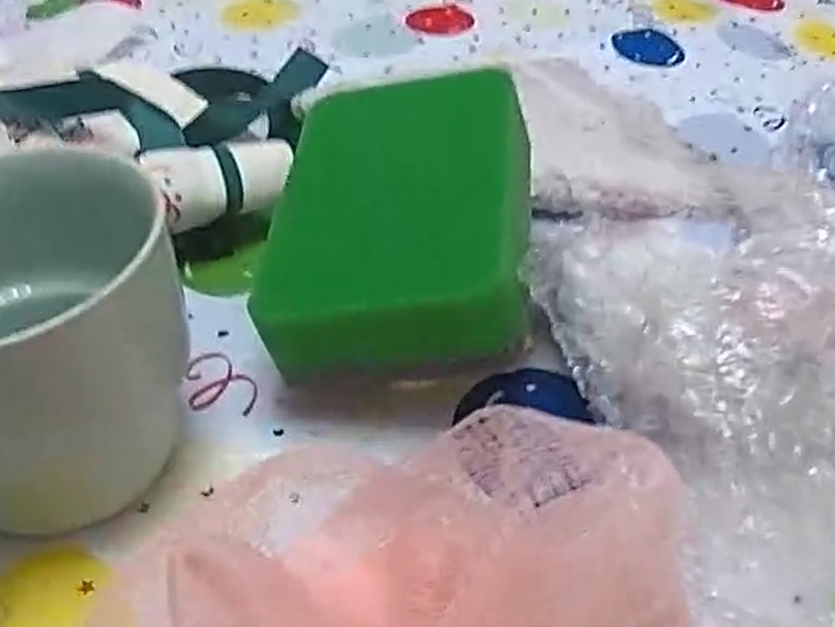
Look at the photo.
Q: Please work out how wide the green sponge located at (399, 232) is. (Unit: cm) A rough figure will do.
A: Approx. 7 cm
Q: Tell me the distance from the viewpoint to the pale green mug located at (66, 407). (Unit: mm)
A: Approx. 213 mm
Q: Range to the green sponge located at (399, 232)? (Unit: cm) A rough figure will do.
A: Approx. 26 cm
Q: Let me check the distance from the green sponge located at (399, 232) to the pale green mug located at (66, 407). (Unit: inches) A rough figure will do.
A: Approx. 4 in
